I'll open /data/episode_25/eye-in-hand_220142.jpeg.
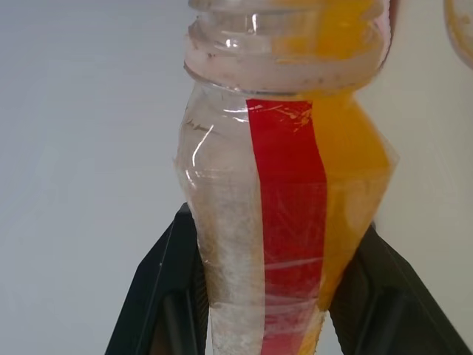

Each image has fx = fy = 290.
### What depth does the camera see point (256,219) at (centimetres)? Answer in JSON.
{"estimate_cm": 6.0}

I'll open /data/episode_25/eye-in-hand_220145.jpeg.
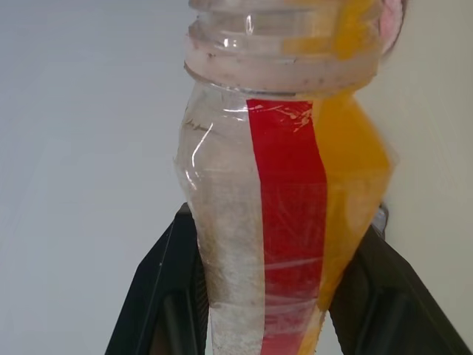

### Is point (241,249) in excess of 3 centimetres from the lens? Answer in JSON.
{"estimate": true}

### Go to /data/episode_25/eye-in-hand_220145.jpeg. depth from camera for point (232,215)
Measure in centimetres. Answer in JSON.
{"estimate_cm": 6.0}

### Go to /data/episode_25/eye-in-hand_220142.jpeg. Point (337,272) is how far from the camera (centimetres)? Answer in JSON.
{"estimate_cm": 6.6}

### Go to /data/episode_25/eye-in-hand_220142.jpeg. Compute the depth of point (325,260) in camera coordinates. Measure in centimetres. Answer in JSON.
{"estimate_cm": 6.4}

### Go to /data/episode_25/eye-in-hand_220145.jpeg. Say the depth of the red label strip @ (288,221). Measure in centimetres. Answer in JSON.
{"estimate_cm": 5.9}

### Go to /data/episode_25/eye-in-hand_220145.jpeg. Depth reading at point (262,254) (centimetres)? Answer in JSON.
{"estimate_cm": 6.2}

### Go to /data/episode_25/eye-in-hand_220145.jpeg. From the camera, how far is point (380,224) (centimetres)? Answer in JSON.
{"estimate_cm": 42.0}

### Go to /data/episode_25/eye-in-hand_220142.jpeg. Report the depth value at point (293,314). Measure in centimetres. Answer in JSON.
{"estimate_cm": 7.2}

